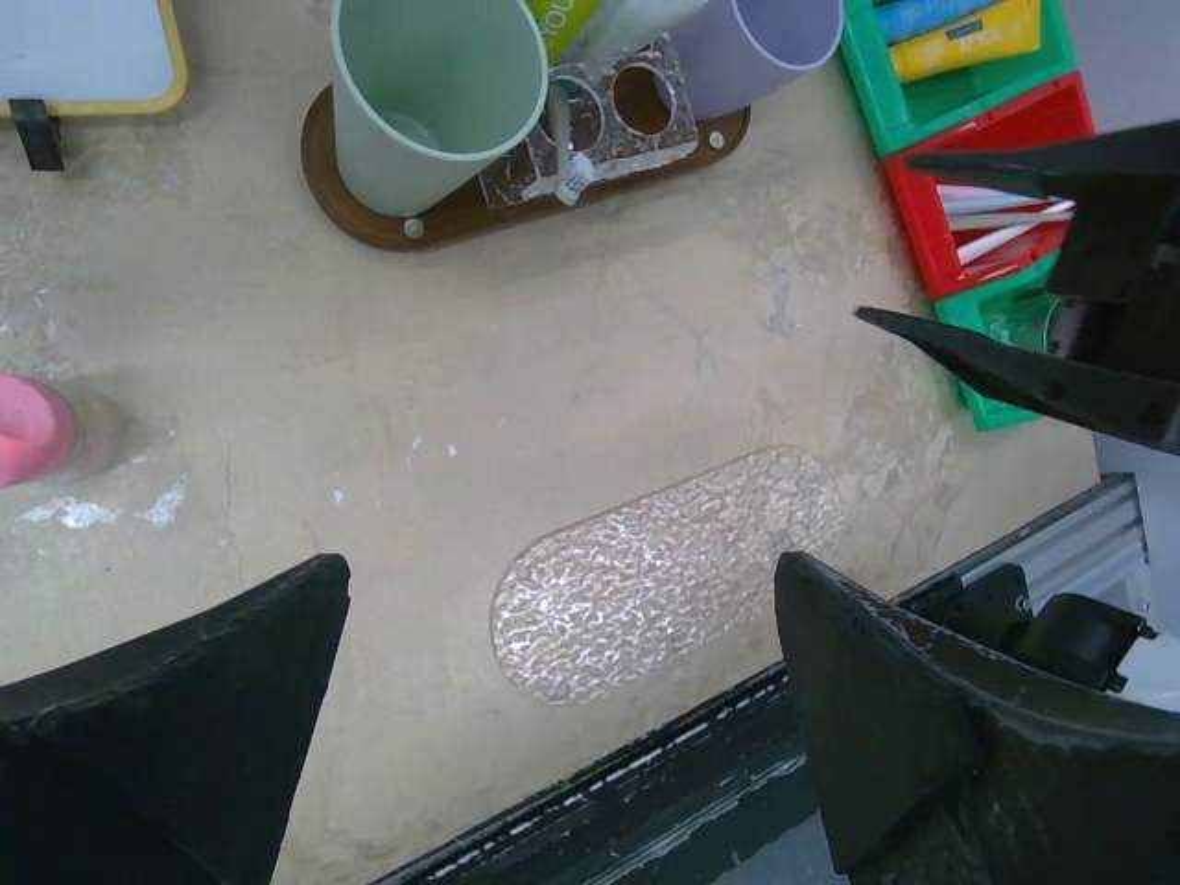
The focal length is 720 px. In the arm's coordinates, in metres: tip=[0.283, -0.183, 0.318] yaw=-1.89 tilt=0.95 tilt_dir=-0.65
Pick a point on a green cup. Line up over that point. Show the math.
Green cup: pixel (439, 83)
Where the gripper would land: (368, 511)
Gap right in the picture ≈ 0.020 m
Gap up in the picture ≈ 0.221 m
Picture right, in the arm's axes = (cos(yaw), sin(yaw)) = (cos(-1.89), sin(-1.89)) = (-0.314, -0.949)
Picture up, in the arm's axes = (-sin(yaw), cos(yaw)) = (0.949, -0.314)
Move = gap right * picture right + gap up * picture up = 0.020 * (-0.314, -0.949) + 0.221 * (0.949, -0.314) = (0.203, -0.088) m
New position = tip + move = (0.283, -0.183) + (0.203, -0.088) = (0.486, -0.271) m
Distance to move = sqrt(0.203^2 + (-0.088)^2) = 0.221 m
Lined up before the move (within 0.02 m)? 0.221 >= 0.02, so no
